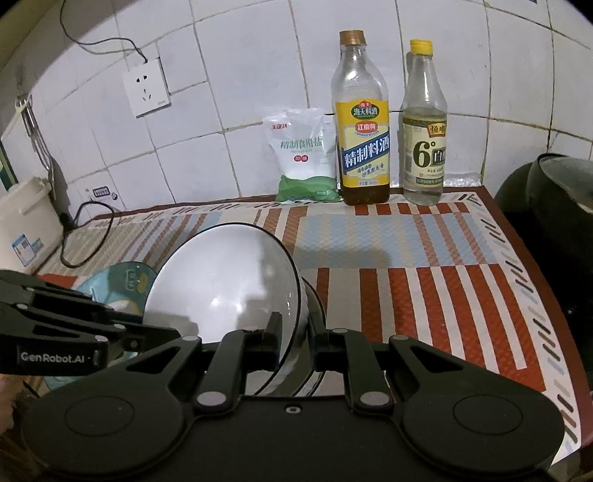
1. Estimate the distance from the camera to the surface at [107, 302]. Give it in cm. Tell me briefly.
Approximately 31.1 centimeters.
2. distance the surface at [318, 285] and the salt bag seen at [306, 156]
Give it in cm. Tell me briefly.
21.0 centimeters or so.
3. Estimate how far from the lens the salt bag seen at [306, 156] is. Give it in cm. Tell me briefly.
The salt bag seen at [306, 156] sits about 40.4 centimeters away.
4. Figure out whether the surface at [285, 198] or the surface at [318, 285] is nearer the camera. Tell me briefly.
Looks like the surface at [318, 285].
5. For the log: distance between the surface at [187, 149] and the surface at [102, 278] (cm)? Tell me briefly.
Roughly 27.5 centimeters in a straight line.
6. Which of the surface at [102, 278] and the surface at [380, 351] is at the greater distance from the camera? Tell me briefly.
The surface at [102, 278] is further.
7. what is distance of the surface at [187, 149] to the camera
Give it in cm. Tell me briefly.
I'd say 45.6 centimeters.
